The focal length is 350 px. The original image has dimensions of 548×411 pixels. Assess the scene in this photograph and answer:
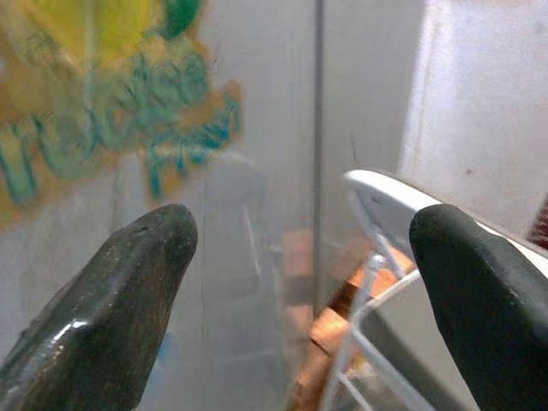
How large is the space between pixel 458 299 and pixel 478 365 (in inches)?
0.52

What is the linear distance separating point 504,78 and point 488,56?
2.12 inches

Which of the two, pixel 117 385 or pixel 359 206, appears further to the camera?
pixel 359 206

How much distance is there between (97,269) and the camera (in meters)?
0.07

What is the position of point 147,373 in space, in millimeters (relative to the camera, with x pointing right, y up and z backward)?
(-29, -38, -78)

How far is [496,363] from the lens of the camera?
0.214ft

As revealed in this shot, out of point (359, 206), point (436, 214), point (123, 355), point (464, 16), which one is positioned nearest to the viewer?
point (123, 355)

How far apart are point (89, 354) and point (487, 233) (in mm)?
83

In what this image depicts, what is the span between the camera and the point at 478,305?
7.0 centimetres

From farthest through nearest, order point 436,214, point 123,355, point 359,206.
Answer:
point 359,206, point 436,214, point 123,355

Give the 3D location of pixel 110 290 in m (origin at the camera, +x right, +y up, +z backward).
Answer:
(-0.029, -0.015, -0.061)

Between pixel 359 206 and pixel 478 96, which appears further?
pixel 478 96

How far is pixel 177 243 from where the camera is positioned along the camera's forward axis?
8.8 cm

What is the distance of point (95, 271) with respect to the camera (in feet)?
0.21

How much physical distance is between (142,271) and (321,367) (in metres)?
0.83

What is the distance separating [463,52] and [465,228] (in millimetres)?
774

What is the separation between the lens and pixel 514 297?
0.06m

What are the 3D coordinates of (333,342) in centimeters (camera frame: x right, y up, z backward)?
(14.2, -32.9, -83.0)

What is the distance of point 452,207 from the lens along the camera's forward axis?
93 mm

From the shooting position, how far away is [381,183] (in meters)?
0.37

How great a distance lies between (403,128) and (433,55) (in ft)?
0.53

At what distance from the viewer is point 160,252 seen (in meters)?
0.08
